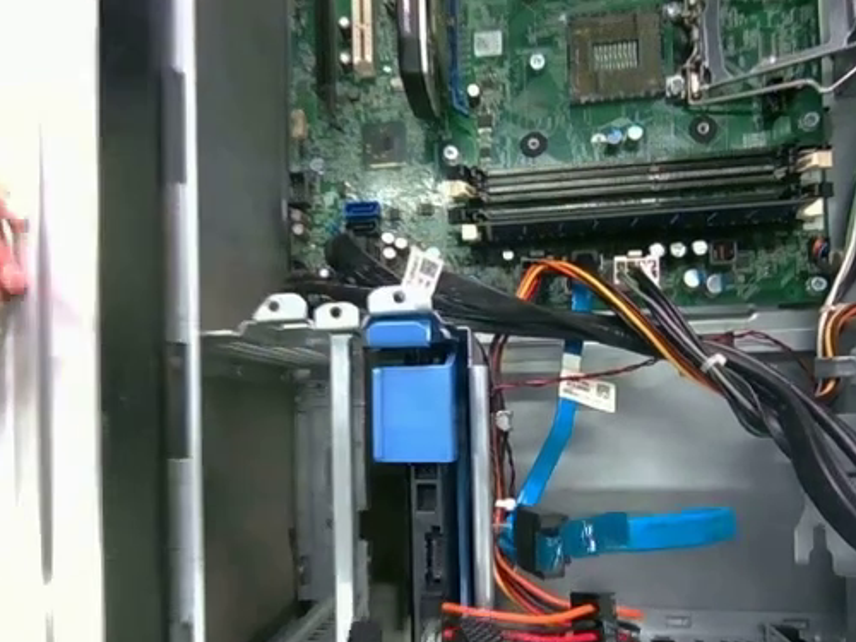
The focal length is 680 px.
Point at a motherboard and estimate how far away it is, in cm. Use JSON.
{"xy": [495, 122], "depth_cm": 32.2}
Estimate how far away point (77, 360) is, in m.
0.385
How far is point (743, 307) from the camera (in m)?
0.304
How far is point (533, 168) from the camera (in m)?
0.312
